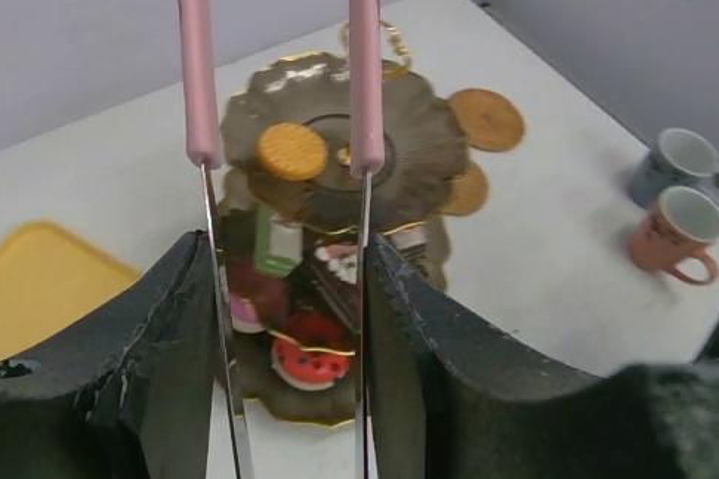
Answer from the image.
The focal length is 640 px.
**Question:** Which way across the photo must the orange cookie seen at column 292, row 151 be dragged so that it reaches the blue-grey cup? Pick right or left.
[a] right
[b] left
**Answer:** [a] right

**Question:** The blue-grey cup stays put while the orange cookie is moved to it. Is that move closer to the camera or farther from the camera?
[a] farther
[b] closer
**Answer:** [a] farther

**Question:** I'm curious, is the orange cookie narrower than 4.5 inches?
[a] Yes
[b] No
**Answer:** [a] Yes

